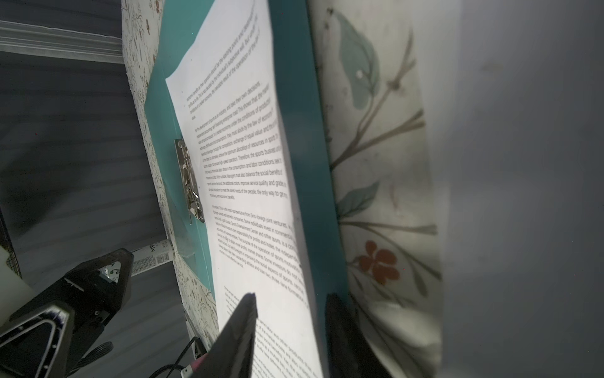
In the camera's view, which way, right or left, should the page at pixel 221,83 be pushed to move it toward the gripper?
right

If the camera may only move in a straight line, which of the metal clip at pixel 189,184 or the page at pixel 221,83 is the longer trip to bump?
the metal clip

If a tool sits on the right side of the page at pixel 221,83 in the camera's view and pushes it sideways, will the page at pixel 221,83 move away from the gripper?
yes

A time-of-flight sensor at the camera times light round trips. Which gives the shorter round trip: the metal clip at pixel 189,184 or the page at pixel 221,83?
the page

